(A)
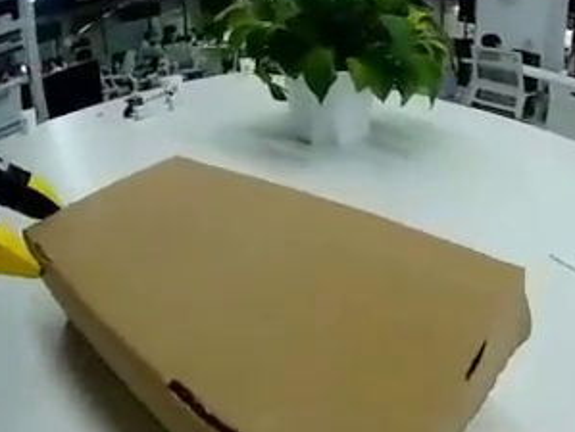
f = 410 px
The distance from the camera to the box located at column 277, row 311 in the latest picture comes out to 15.7 centimeters.
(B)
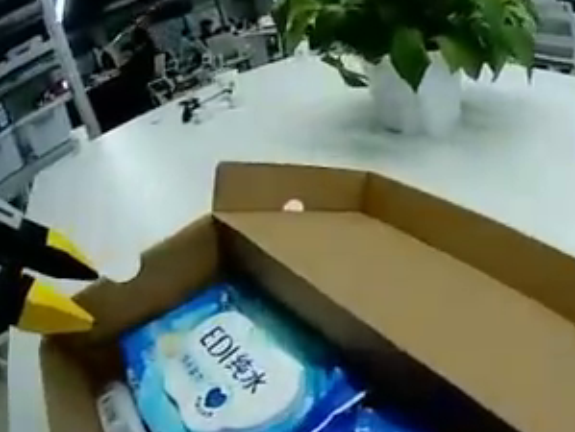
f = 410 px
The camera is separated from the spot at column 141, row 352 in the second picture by 26.9 centimeters.
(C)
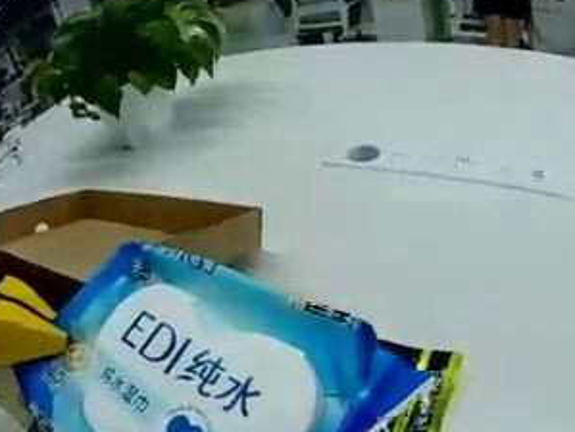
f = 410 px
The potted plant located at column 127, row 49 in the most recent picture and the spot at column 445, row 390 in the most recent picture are 66.4 centimeters apart.
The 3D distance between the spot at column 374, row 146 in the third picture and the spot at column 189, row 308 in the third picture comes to 40.0 centimeters.
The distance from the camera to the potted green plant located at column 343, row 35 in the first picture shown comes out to 54.4 centimeters.
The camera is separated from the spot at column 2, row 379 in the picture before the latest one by 152.2 centimeters.
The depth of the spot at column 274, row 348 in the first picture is 13.9 centimeters.
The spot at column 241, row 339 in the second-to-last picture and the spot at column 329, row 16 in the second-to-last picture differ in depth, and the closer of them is the spot at column 241, row 339 in the second-to-last picture.
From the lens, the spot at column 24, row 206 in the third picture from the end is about 27.2 centimeters away.
